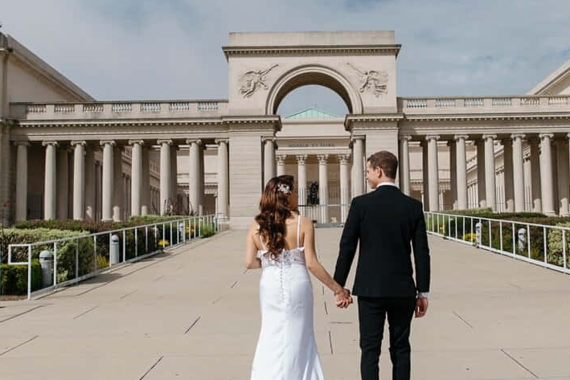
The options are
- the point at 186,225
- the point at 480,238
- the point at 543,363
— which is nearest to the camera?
the point at 543,363

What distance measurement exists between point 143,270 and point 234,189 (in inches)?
1126

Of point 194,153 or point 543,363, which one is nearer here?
point 543,363

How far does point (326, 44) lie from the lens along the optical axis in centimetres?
4813

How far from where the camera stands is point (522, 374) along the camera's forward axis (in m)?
6.73

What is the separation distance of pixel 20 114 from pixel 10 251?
36225 mm

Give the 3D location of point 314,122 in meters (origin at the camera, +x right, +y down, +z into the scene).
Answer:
(2.98, -6.61, 68.72)

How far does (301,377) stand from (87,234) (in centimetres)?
1293

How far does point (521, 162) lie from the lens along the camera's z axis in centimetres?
4876

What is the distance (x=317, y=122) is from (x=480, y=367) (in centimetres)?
6198

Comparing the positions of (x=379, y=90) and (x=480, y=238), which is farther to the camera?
(x=379, y=90)

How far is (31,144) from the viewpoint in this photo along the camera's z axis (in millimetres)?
50035

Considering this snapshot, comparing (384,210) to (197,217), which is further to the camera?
(197,217)

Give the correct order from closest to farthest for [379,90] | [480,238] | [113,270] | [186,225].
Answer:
[113,270], [480,238], [186,225], [379,90]

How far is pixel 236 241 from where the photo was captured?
3110cm

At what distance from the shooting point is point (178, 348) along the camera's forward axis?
28.0 ft

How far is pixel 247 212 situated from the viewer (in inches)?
1836

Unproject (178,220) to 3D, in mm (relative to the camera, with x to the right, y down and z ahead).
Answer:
(-4579, 1307, 30936)

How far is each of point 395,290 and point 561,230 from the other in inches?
510

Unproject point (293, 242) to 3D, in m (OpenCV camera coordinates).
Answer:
(0.07, 0.36, 4.91)

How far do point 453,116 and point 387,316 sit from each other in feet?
148

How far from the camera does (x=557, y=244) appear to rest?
16957mm

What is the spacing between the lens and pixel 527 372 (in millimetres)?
6827
